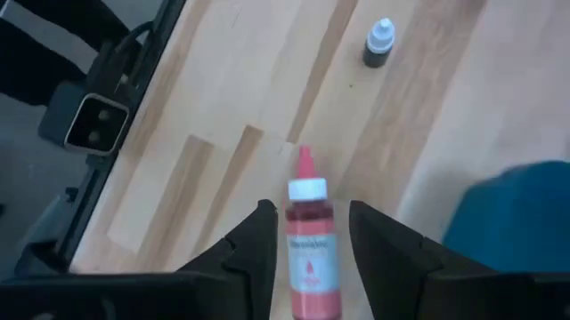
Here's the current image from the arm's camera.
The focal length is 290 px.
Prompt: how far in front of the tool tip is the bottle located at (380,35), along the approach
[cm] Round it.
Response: 11 cm forward.

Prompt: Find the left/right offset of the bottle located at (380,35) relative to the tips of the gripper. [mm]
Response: 51 mm right.

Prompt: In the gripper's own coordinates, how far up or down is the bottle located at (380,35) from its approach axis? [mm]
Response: 67 mm up.

